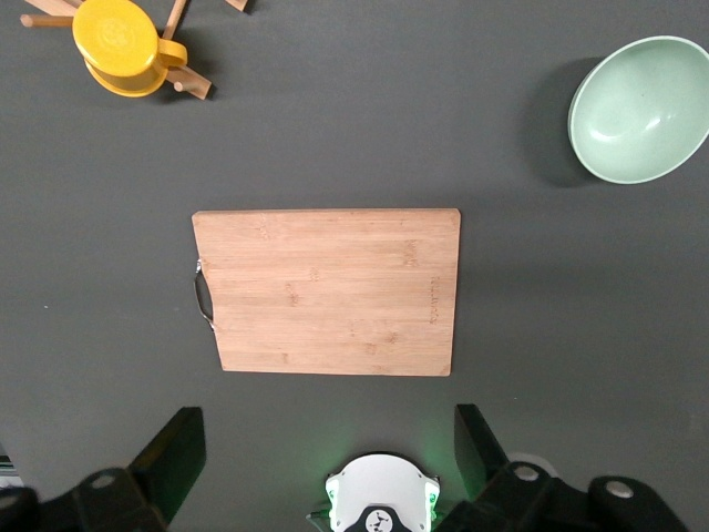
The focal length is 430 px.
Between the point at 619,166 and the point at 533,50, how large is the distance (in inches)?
6.04

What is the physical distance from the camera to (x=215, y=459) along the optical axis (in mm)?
720

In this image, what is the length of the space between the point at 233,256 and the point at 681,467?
28.92 inches

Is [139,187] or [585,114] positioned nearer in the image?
[585,114]

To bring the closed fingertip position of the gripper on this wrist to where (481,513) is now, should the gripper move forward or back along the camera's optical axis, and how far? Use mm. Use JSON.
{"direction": "back", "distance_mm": 80}

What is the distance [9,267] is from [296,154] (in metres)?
0.449

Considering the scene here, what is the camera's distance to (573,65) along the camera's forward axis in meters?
0.447

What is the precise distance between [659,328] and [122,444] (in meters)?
0.844

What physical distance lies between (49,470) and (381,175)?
0.790 metres

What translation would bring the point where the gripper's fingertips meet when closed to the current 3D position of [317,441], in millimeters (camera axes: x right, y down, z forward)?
(-54, 212, 522)

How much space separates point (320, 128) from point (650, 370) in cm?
54.7

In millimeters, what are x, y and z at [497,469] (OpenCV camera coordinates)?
(37, 52, 112)

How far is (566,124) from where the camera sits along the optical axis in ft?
1.544

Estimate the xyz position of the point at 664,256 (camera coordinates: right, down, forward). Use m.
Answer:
(0.375, -0.017, 0.521)

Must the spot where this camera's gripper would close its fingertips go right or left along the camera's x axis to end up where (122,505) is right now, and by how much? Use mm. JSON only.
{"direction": "left", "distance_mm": 41}

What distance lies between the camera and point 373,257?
0.537 metres

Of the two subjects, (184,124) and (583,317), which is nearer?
(184,124)

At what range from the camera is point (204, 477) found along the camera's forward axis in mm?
740

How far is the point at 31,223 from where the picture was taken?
0.569 meters

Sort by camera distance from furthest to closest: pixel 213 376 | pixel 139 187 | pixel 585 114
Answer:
1. pixel 213 376
2. pixel 139 187
3. pixel 585 114

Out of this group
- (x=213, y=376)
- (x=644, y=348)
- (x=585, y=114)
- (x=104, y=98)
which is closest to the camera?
(x=585, y=114)

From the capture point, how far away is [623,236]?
20.29 inches

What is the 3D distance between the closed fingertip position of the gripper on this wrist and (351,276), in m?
0.390

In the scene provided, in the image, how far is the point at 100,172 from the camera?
0.534 m

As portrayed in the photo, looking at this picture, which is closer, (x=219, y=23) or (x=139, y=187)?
(x=219, y=23)

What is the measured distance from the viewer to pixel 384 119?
0.484 meters

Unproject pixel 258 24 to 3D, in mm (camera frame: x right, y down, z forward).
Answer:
(-106, -262, 455)
